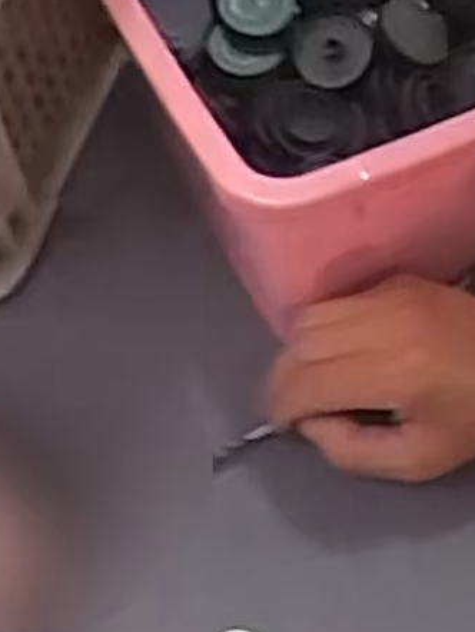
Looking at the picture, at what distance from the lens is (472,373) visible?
0.395 m

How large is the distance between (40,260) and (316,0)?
0.621 ft

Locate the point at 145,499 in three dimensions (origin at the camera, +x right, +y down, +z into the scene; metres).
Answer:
(-0.041, 0.081, 0.445)

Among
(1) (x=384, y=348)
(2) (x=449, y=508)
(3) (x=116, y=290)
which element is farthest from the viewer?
(3) (x=116, y=290)

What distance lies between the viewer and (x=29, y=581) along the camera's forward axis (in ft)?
1.389

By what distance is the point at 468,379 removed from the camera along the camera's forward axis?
39.5cm

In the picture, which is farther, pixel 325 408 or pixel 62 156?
pixel 62 156

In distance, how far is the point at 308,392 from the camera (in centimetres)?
41.6

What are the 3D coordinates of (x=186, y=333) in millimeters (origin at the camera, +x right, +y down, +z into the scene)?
(-24, 8, 474)

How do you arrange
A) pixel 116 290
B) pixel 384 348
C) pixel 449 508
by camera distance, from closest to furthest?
pixel 384 348 → pixel 449 508 → pixel 116 290

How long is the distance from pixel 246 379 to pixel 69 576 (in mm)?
116

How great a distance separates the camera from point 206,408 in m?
0.458

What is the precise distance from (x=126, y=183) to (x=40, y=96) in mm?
64

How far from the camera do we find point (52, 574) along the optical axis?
0.426 meters

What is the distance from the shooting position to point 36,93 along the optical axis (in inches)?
20.61

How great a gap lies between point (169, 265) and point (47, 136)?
103mm

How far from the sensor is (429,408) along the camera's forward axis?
15.64 inches

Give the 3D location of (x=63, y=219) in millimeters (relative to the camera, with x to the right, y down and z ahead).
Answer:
(-89, -49, 520)

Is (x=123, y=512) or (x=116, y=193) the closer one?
(x=123, y=512)

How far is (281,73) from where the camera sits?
423 mm

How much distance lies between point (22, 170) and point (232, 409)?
171 millimetres

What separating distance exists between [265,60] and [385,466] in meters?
0.177

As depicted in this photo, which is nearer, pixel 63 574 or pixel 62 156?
pixel 63 574
